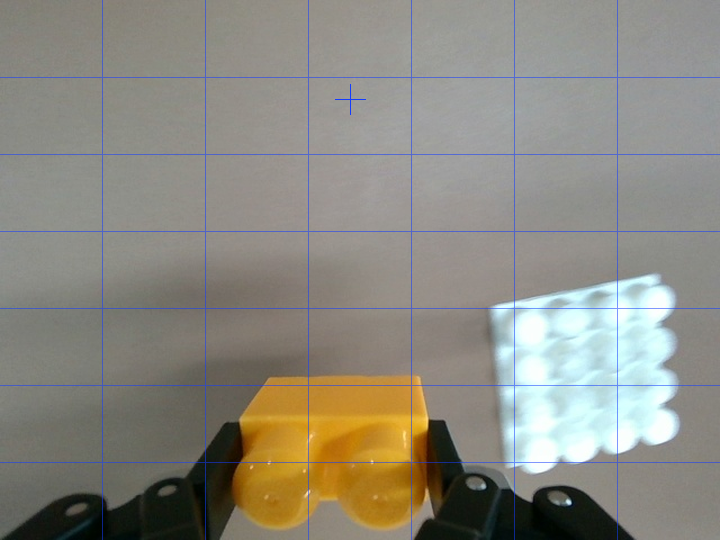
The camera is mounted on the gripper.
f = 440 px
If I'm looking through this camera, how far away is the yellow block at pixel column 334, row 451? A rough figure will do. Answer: Approx. 142 mm.
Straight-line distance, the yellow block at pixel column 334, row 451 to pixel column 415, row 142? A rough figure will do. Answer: Approx. 207 mm.
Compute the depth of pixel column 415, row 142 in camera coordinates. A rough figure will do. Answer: Approx. 284 mm.
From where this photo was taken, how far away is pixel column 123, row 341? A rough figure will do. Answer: Approx. 280 mm.
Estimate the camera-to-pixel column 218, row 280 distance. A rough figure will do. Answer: Approx. 282 mm.
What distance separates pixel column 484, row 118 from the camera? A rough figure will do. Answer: Approx. 287 mm.
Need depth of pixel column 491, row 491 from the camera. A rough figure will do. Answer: Approx. 109 mm.
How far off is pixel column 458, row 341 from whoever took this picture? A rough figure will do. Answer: Approx. 310 mm.
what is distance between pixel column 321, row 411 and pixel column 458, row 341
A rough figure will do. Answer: Approx. 181 mm.
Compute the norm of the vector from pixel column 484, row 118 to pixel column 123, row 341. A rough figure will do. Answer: Approx. 277 mm.
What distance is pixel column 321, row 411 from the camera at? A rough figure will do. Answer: Approx. 148 mm.
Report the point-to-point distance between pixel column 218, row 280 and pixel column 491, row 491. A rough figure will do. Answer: Approx. 220 mm.
